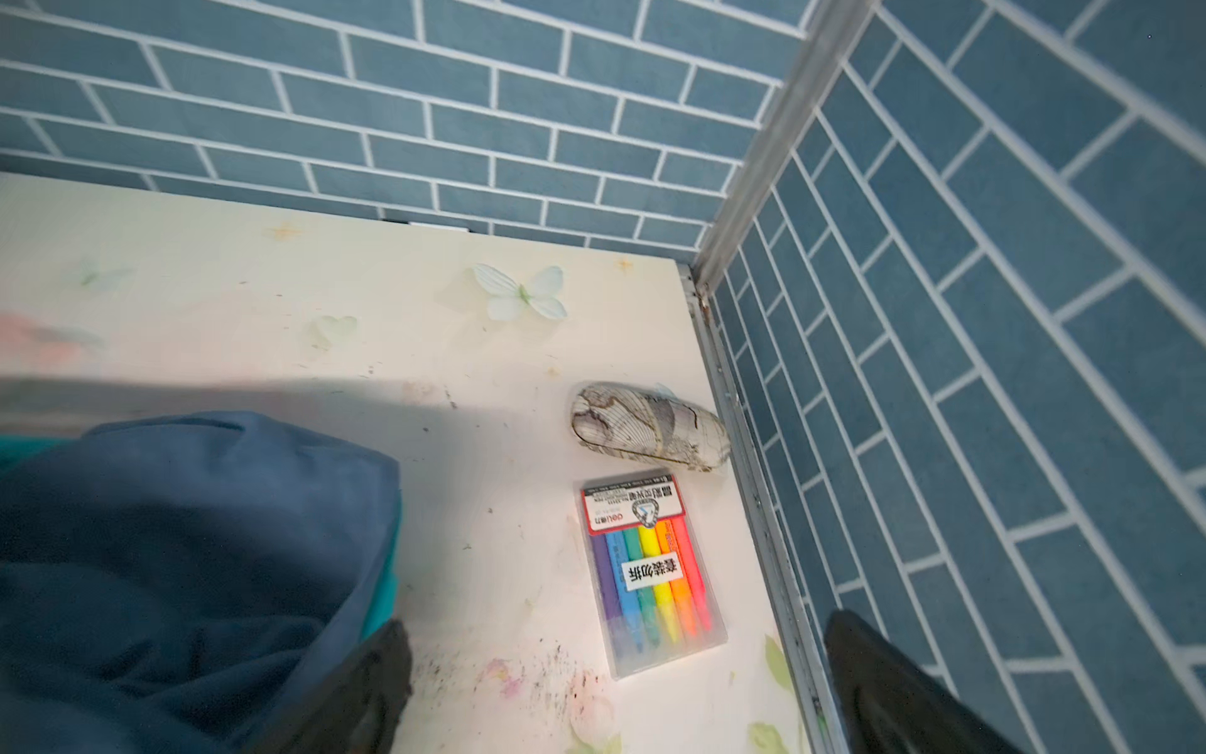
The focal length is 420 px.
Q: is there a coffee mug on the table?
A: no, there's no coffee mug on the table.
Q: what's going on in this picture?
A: a pale floral tabletop holds a clear pack of colorful highlighters, a patterned case and some dark blue fabric, with blue brick-patterned walls around it.
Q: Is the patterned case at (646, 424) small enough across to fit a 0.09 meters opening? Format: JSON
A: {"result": true}
